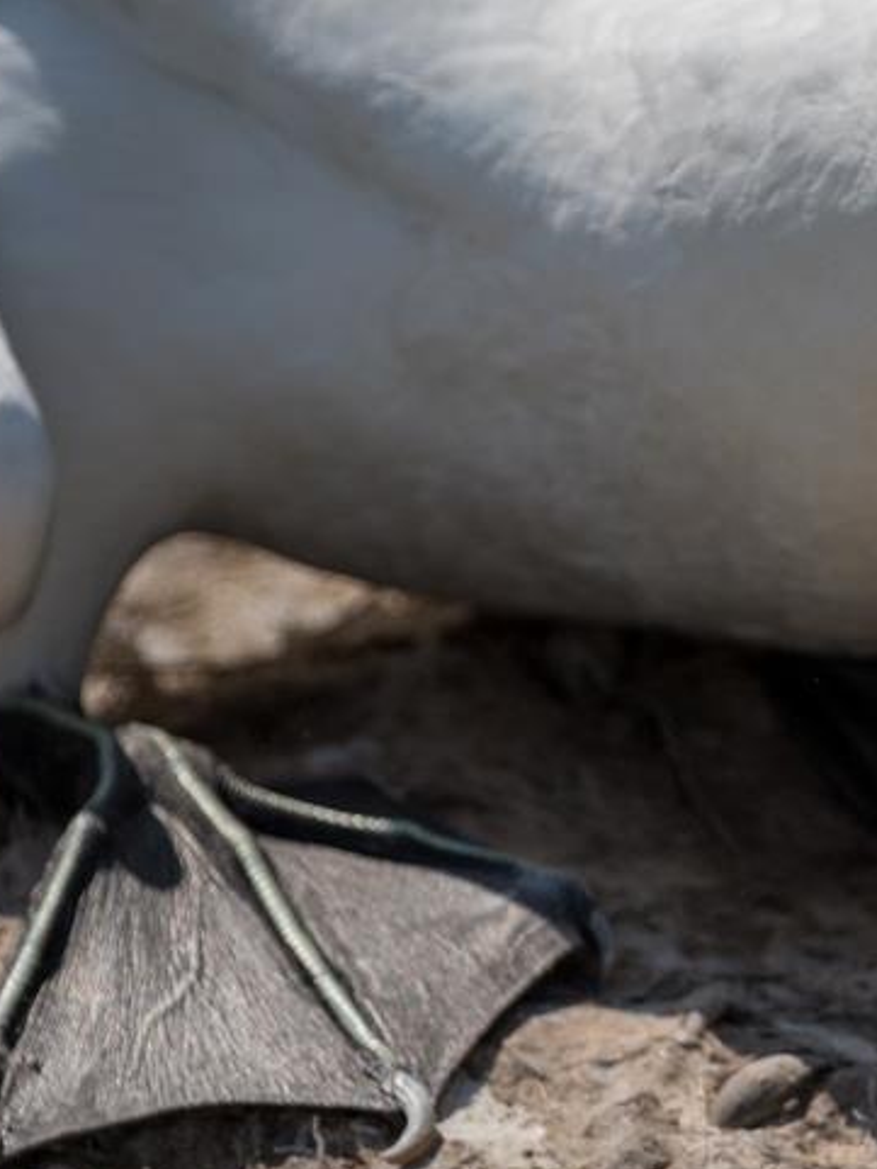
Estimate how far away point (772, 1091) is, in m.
7.242
